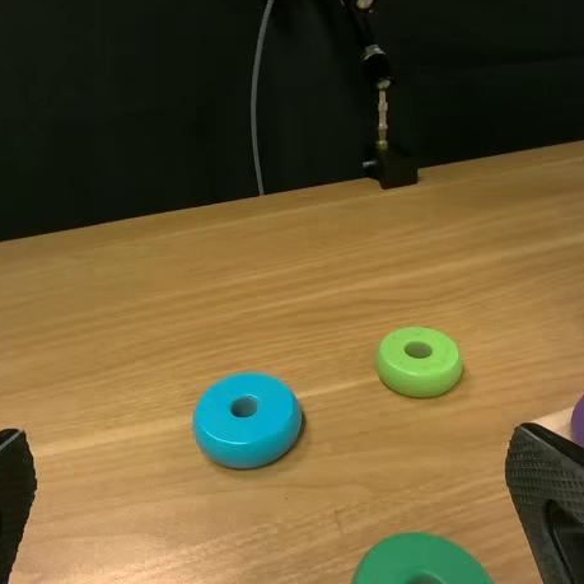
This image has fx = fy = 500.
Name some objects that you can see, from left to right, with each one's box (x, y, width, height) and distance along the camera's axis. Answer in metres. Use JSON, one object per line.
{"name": "blue ring", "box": [193, 373, 109, 95], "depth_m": 0.275}
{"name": "light green ring", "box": [375, 327, 88, 71], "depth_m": 0.292}

